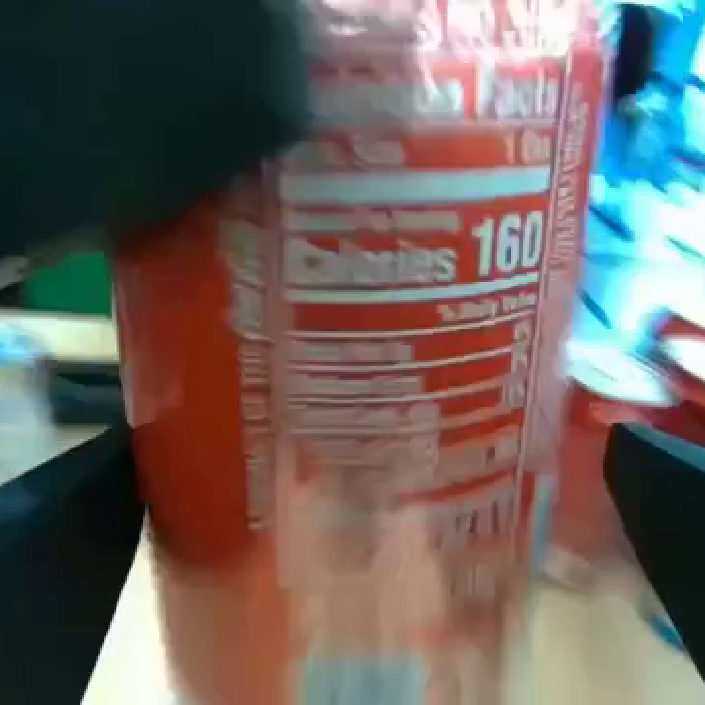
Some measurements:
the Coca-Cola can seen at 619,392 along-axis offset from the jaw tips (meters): 0.172
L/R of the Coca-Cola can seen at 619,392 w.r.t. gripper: right
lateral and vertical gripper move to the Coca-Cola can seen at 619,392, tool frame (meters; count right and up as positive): 0.122, -0.068
